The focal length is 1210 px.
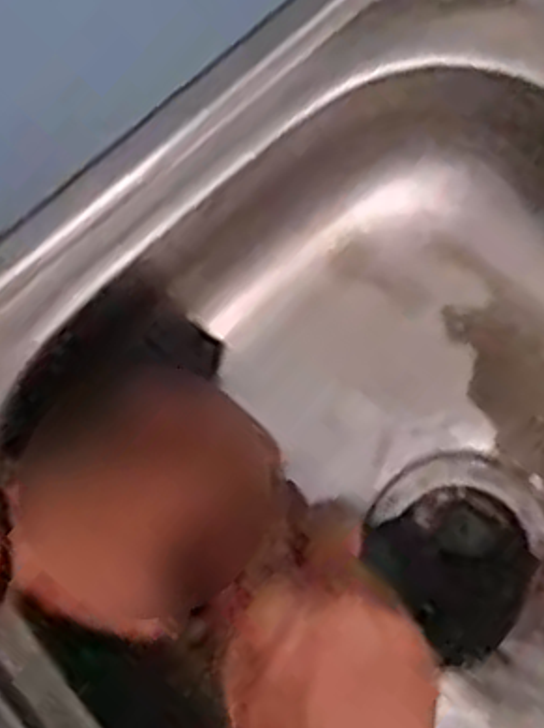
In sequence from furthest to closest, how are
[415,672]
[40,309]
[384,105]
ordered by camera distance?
[384,105], [40,309], [415,672]

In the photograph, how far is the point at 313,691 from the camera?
422 millimetres

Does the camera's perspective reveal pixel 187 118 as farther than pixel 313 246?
No

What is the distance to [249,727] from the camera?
426 millimetres

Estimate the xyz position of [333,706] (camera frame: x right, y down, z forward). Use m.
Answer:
(0.021, 0.115, 0.421)

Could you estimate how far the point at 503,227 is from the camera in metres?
0.70

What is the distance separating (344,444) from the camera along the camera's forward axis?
0.72m

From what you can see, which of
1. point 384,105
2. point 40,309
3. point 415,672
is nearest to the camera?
point 415,672

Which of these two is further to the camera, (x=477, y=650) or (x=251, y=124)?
(x=477, y=650)

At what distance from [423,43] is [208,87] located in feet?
0.38

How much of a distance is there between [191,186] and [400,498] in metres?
0.23

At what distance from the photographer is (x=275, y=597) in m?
0.44

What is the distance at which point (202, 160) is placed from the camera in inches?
23.65

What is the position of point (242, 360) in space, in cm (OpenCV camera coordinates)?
(-1.8, -0.2, 71.2)

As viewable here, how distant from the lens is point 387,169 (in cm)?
69.4

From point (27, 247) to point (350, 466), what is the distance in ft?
0.78

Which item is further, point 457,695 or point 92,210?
point 457,695

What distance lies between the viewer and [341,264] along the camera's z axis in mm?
711

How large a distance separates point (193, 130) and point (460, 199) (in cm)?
18.1

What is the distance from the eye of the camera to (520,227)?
70.4 centimetres

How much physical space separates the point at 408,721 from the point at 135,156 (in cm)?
31.0

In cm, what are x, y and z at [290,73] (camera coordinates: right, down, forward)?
(1.0, -14.8, 60.7)

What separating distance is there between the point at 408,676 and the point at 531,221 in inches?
13.81
